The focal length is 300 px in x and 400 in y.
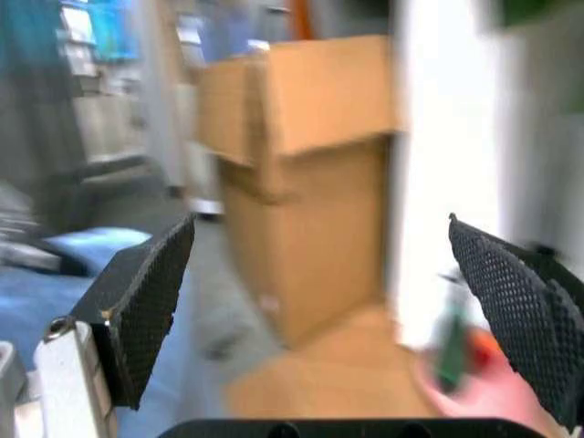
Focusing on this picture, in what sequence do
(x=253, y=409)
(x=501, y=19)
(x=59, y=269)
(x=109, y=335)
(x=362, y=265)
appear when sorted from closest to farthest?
(x=109, y=335) < (x=59, y=269) < (x=501, y=19) < (x=253, y=409) < (x=362, y=265)

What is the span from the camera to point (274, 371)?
0.71 m

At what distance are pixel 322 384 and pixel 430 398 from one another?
0.742ft

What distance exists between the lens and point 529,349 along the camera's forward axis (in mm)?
82

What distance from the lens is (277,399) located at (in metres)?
0.66

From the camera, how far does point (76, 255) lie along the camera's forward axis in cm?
26.5

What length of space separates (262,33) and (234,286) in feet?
2.31

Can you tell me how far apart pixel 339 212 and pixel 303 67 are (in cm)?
29.4

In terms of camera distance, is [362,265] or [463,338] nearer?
[463,338]

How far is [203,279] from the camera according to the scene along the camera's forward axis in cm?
107.6

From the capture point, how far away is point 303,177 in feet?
2.32

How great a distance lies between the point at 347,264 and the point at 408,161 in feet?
0.95

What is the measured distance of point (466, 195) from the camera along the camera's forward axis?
0.61 metres

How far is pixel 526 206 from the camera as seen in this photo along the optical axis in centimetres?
85.2

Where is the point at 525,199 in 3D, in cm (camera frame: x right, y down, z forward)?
(68.2, -4.7, 84.4)

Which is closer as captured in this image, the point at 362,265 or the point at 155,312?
the point at 155,312

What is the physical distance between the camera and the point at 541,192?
82.2 cm

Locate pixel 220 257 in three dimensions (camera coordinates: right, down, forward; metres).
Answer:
(-0.277, 0.111, 1.185)

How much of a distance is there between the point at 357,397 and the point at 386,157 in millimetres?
474

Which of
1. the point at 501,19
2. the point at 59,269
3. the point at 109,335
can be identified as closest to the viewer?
the point at 109,335

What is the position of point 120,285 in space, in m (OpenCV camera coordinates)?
(-0.045, 0.013, 0.078)

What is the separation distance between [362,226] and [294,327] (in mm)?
282
